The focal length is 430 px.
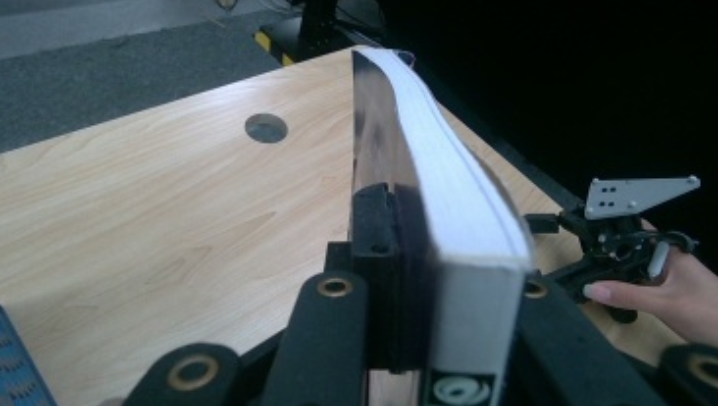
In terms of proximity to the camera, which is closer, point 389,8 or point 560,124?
point 560,124

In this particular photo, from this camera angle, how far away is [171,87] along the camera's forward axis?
1.33 meters

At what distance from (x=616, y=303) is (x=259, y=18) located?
5.467ft

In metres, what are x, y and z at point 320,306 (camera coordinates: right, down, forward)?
(-0.006, 0.017, 0.069)

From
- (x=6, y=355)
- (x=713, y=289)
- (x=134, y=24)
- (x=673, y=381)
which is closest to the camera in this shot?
(x=673, y=381)

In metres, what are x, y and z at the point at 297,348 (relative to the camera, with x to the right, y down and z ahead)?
(-0.009, 0.021, 0.060)

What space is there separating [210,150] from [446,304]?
0.45 metres

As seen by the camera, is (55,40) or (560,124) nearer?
(560,124)

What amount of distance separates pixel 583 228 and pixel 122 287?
0.44 meters

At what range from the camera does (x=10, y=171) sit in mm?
385

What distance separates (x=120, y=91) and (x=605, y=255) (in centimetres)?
133.9

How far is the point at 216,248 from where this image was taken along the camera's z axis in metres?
0.39

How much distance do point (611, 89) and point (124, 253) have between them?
3.655ft

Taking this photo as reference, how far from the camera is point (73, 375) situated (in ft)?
1.00

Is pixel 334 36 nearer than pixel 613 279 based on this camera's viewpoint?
No

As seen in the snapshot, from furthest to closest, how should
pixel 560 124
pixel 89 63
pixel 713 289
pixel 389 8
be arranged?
pixel 389 8
pixel 89 63
pixel 560 124
pixel 713 289

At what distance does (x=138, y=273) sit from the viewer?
36.0 centimetres

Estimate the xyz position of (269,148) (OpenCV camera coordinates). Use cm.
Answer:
(-10.1, -6.3, 48.2)

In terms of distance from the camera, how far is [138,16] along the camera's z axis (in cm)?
148.9

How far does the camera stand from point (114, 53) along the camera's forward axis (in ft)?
4.42

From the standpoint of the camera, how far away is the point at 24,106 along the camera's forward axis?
1138 mm

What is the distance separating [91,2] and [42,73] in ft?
1.32

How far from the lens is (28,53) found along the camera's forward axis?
4.111ft
